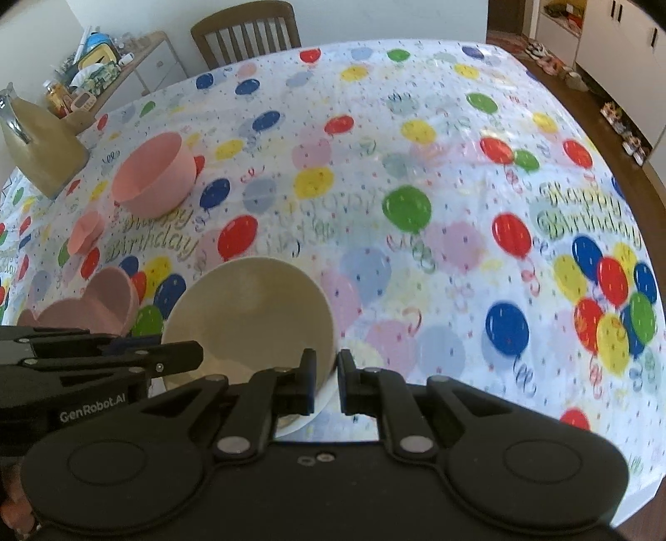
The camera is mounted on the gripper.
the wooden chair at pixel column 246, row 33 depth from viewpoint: 87.0 cm
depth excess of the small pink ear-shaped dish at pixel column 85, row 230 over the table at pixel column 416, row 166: 6.2 cm
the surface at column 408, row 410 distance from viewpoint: 7.1 cm
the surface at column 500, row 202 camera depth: 25.8 cm
